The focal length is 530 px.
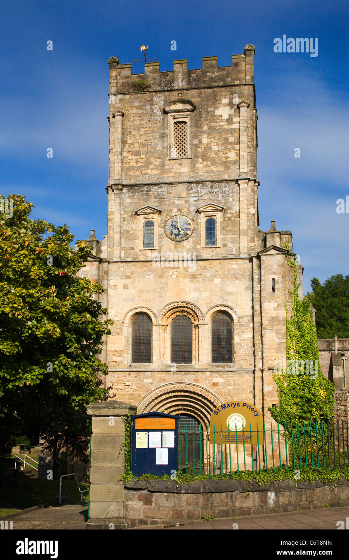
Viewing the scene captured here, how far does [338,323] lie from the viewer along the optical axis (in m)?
51.1

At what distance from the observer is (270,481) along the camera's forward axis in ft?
37.6

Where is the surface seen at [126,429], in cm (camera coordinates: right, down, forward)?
(-105, 326, 1154)

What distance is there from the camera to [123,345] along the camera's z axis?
23.1 metres

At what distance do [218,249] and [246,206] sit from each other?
2286mm

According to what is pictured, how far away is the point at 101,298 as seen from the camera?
77.5 ft

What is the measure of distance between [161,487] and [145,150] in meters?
17.2

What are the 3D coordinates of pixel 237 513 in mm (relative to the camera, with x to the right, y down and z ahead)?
(1325, 4928, 11159)

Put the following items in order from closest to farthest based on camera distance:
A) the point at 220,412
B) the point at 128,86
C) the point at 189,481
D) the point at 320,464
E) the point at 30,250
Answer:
the point at 189,481 < the point at 320,464 < the point at 30,250 < the point at 220,412 < the point at 128,86

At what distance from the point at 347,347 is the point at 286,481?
930 inches

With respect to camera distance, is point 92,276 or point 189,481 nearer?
point 189,481

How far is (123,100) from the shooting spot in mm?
25416

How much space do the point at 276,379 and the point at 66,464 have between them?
9780mm

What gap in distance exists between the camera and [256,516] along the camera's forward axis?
11199mm

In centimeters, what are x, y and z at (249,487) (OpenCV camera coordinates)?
(160, 443, 1133)

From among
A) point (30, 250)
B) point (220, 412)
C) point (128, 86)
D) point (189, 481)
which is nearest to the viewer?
point (189, 481)

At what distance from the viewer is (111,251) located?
24.1 m

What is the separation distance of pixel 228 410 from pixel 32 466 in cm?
1380

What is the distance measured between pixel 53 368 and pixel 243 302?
9920 millimetres

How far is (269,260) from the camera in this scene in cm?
2246

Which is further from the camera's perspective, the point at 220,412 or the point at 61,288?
the point at 220,412

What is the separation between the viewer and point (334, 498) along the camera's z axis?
11927 millimetres
